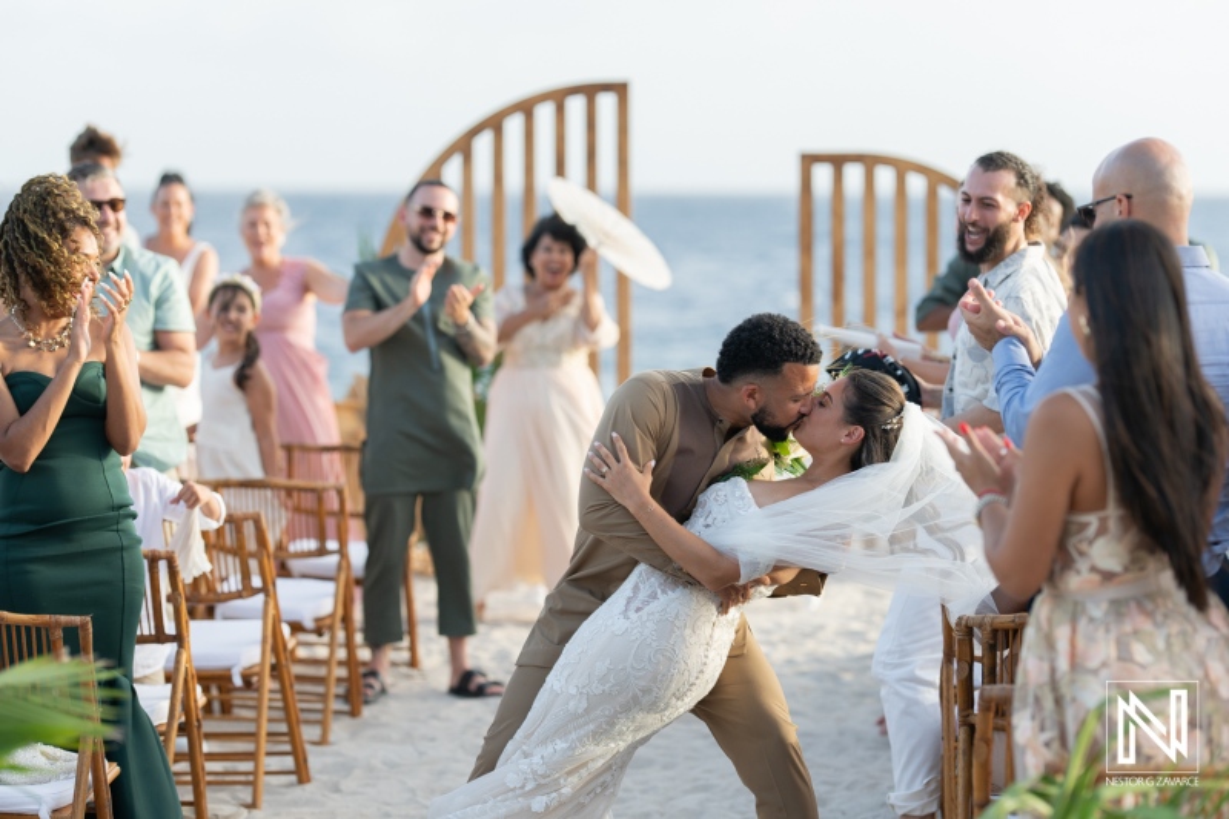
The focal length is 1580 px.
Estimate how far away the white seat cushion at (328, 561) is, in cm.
635.2
